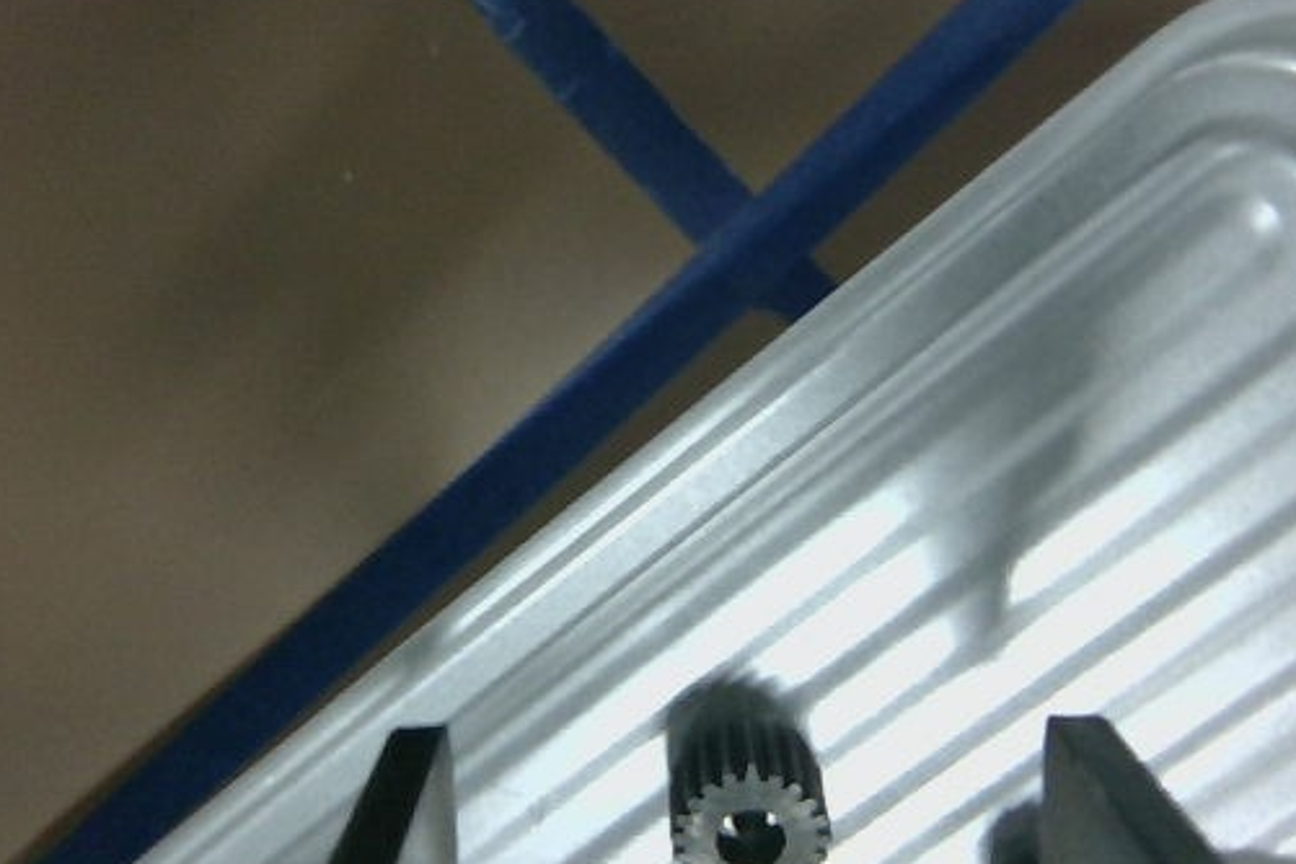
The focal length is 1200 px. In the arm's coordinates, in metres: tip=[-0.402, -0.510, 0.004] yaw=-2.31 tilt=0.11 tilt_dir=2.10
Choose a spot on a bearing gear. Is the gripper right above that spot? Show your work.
Bearing gear: pixel (746, 816)
Going straight down, the gripper lands at: (745, 777)
Error right in the picture ≈ 0.000 m
Error up in the picture ≈ -0.006 m
Picture right, in the arm's axes = (cos(yaw), sin(yaw)) = (cos(-2.31), sin(-2.31)) = (-0.674, -0.739)
Picture up, in the arm's axes = (-sin(yaw), cos(yaw)) = (0.739, -0.674)
Move = error right × picture right + error up × picture up = 0.000 × (-0.674, -0.739) + (-0.006) × (0.739, -0.674) = (-0.004, 0.004) m
Target = tip + move = (-0.402, -0.510) + (-0.004, 0.004) = (-0.406, -0.506) m
Distance to move = √((-0.004)² + 0.004²) = 0.006 m
Lined up (within 0.02 m)? 0.006 < 0.02, so yes
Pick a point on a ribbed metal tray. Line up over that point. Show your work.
Ribbed metal tray: pixel (1167, 366)
Going straight down, the gripper lands at: (745, 777)
Error right in the picture ≈ 0.054 m
Error up in the picture ≈ 0.055 m
Picture right, in the arm's axes = (cos(yaw), sin(yaw)) = (cos(-2.31), sin(-2.31)) = (-0.674, -0.739)
Picture up, in the arm's axes = (-sin(yaw), cos(yaw)) = (0.739, -0.674)
Move = error right × picture right + error up × picture up = 0.054 × (-0.674, -0.739) + 0.055 × (0.739, -0.674) = (0.004, -0.077) m
Target = tip + move = (-0.402, -0.510) + (0.004, -0.077) = (-0.398, -0.587) m
Distance to move = √(0.004² + (-0.077)²) = 0.077 m
Lined up before moving (within 0.02 m)? 0.077 ≥ 0.02, so no
